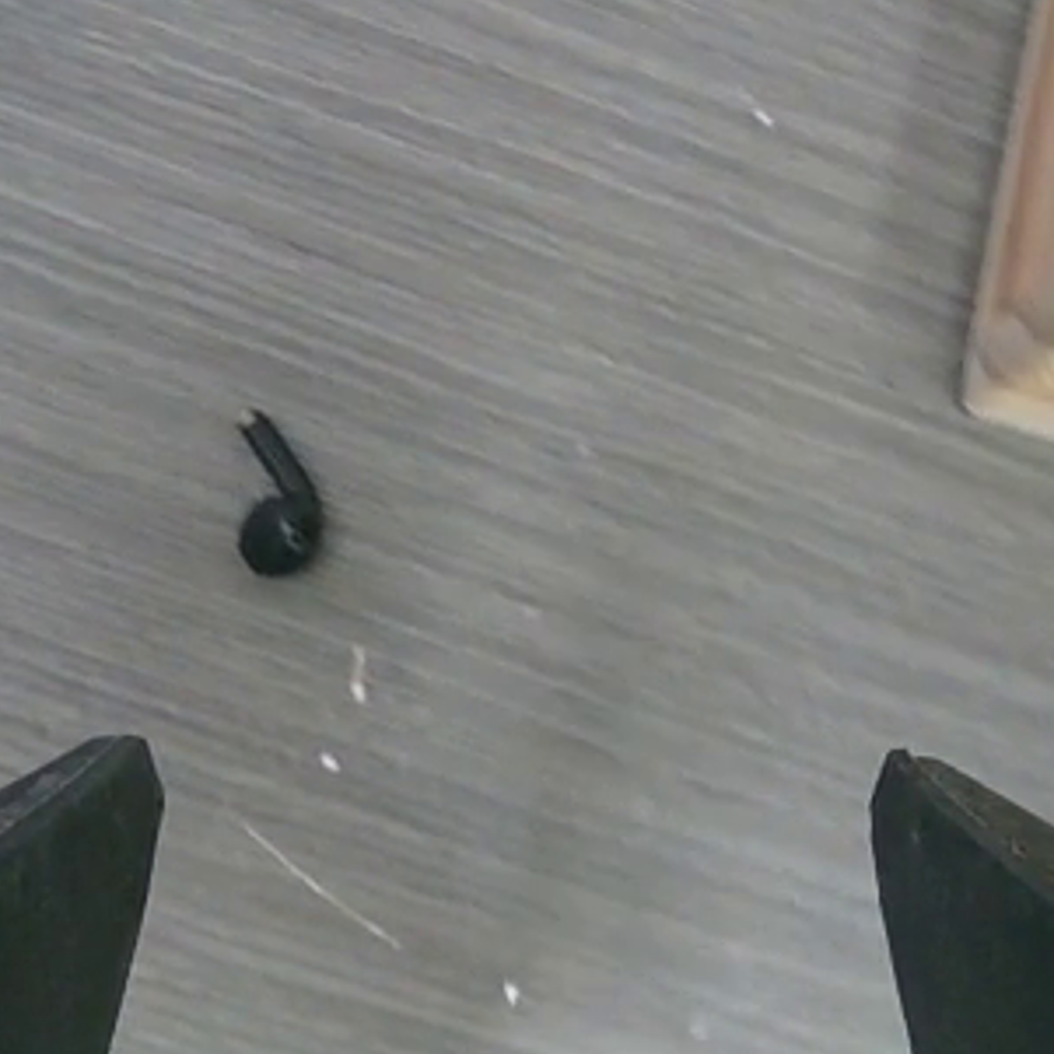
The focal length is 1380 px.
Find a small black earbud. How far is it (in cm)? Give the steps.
Position in the image: (285, 534)
Endpoints: (280, 428), (280, 576)
Size in pixels = 576 - 428 = 148 px
True size ≈ 2.9 cm
Distance = focal length × true size / size in pixels = 1380 × 2.9 / 148 = 27.0 cm
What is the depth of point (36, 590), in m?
0.259
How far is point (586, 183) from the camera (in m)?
0.281
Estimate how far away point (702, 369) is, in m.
0.278
